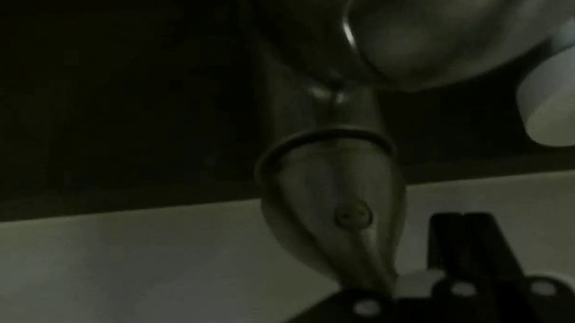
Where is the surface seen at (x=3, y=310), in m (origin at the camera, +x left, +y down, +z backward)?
(0.125, 0.066, -0.313)

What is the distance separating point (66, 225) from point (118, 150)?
4.3cm

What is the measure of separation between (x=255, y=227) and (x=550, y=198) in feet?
0.50

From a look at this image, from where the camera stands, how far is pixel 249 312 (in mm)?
317

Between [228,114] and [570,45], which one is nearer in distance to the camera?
[570,45]

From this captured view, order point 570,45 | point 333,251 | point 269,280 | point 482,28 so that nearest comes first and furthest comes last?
point 482,28
point 333,251
point 570,45
point 269,280

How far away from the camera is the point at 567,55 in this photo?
0.27m

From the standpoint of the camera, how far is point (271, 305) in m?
0.32

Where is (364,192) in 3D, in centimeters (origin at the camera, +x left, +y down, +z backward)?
(-2.3, 0.9, -20.7)

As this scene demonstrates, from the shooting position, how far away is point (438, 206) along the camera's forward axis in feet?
1.13

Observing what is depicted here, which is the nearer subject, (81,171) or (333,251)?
(333,251)

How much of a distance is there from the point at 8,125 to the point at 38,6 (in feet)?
0.21

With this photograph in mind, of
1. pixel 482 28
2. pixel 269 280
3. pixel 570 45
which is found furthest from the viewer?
pixel 269 280

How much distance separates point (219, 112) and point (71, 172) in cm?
7.6

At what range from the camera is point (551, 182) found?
0.35 meters

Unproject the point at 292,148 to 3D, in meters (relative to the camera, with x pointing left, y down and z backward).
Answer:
(-0.002, -0.004, -0.222)

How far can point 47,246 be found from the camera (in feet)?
1.07

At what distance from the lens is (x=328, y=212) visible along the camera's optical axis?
0.670 feet

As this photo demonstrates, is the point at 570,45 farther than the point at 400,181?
Yes

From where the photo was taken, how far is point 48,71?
355 mm

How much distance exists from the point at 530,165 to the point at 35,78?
0.25 meters

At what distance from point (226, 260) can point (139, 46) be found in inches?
4.73

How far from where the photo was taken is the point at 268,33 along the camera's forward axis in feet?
0.78
